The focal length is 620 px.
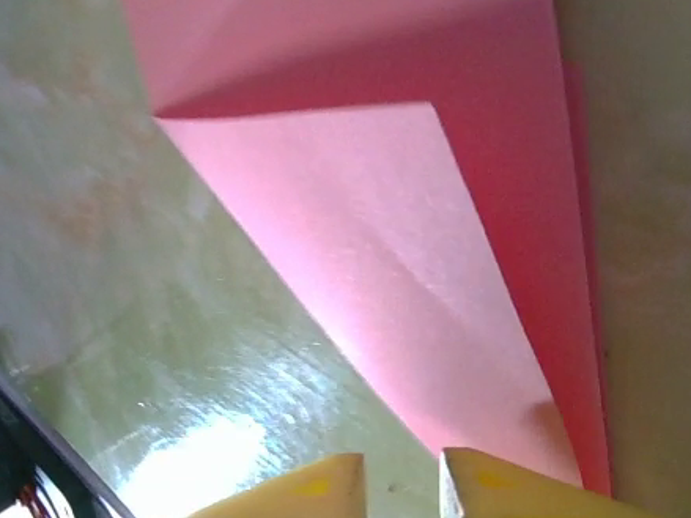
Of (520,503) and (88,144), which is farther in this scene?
(88,144)

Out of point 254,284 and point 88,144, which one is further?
point 88,144

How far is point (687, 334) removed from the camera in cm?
7.2

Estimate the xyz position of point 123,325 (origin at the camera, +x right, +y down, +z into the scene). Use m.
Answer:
(-0.072, 0.021, 0.206)

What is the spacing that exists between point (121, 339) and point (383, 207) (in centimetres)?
14.3

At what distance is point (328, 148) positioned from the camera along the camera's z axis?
0.105 m

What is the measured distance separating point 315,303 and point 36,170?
0.438ft

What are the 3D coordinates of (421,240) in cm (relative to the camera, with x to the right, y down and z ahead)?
(1.2, -0.3, 9.8)

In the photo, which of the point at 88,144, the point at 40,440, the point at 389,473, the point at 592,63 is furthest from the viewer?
the point at 40,440

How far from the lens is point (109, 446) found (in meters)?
0.276

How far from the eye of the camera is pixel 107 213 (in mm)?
182

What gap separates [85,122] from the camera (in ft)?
0.554

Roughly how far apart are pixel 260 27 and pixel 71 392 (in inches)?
9.09

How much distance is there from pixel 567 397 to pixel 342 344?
48 mm

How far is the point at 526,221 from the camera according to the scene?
82 mm

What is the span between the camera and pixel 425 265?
99mm

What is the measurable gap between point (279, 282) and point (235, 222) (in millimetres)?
17

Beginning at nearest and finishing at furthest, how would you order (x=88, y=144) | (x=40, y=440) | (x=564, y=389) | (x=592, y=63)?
(x=592, y=63) → (x=564, y=389) → (x=88, y=144) → (x=40, y=440)

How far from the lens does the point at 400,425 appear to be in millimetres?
121

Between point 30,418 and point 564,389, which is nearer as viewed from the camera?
point 564,389

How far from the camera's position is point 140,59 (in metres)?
0.137

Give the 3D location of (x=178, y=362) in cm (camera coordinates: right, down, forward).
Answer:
(-4.9, 3.1, 18.6)

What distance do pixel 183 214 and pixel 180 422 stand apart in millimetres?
84
